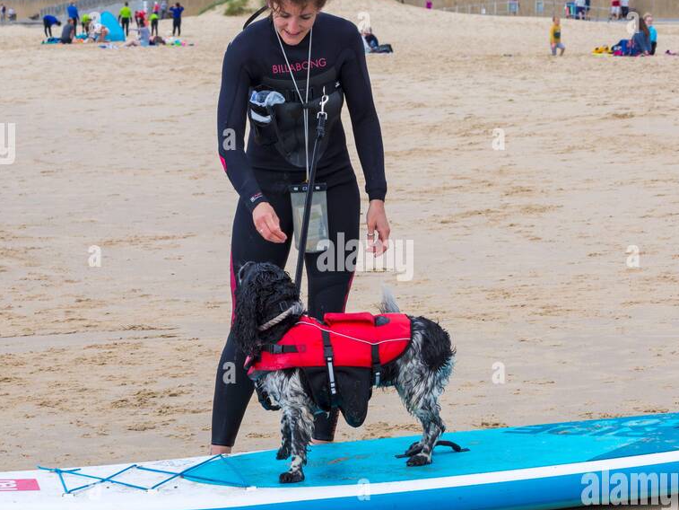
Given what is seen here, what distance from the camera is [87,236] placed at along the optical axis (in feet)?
36.7

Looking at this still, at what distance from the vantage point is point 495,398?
20.1 feet

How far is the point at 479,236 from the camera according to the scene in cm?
1047

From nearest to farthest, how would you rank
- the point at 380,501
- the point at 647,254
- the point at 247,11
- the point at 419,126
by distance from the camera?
1. the point at 380,501
2. the point at 647,254
3. the point at 419,126
4. the point at 247,11

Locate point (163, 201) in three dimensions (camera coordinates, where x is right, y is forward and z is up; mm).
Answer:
(-1741, 12548, 527)

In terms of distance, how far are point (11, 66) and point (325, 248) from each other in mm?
21527

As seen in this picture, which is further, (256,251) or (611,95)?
(611,95)

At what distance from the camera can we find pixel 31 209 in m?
12.4

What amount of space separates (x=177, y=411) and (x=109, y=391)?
1.95 ft

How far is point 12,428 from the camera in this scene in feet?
19.4

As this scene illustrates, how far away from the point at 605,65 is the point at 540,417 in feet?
54.9

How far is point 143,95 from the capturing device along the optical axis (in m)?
19.9

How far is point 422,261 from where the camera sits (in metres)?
9.81

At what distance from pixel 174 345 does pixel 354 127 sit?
3024 millimetres

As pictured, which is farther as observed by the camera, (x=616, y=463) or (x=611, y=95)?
(x=611, y=95)

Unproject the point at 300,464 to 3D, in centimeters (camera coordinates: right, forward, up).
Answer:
(-14, 447, -75)

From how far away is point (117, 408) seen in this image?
625 cm

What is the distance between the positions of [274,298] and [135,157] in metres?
10.8

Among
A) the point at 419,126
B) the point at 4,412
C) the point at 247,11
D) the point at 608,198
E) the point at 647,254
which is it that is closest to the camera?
the point at 4,412

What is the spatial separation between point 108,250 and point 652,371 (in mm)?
5531

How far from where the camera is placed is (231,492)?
4392 millimetres

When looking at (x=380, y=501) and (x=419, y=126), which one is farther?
(x=419, y=126)

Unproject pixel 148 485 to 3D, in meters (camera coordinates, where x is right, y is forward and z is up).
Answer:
(-0.69, 4.52, -0.83)
